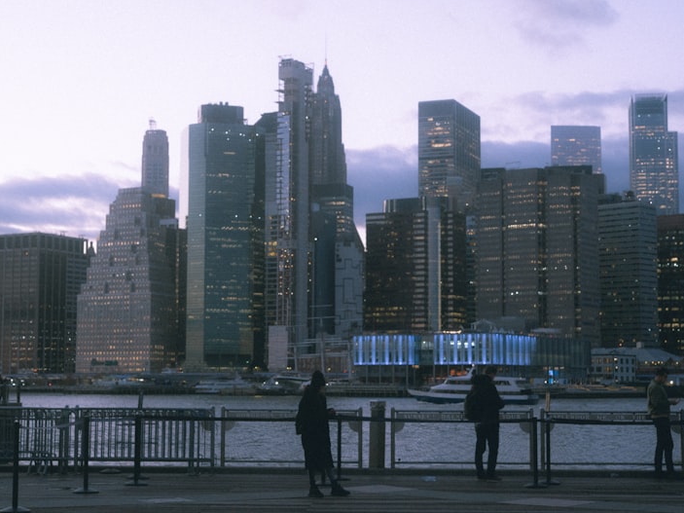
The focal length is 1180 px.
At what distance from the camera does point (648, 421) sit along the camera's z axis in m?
22.9

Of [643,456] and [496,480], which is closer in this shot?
[496,480]

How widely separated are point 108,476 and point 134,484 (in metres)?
2.33

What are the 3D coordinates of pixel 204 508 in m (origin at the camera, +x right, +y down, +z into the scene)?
(-1.95, 3.59, 16.77)

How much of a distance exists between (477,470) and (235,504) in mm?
6357

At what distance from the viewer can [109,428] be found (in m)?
24.0

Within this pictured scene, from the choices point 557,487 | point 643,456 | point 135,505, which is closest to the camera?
point 135,505

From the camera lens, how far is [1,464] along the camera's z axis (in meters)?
24.2

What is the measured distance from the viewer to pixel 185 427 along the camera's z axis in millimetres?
23166

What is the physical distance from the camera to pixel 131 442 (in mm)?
23829

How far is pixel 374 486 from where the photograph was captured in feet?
67.5

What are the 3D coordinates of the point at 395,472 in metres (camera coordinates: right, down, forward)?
(1.04, 4.22, 23.13)

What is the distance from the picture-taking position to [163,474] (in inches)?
913

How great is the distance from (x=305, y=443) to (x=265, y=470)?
4.85 m

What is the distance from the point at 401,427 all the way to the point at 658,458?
5062mm

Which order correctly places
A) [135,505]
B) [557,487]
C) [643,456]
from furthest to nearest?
[643,456]
[557,487]
[135,505]

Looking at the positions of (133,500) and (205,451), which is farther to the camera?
(205,451)

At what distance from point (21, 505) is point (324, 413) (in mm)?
4996

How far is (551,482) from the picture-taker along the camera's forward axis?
2118 cm

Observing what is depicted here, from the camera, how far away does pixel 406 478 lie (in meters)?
22.4

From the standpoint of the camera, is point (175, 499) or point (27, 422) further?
point (27, 422)

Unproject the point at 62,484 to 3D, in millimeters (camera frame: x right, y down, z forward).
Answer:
(-5034, 4106, 21187)

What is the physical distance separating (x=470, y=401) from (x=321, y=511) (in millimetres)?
6022
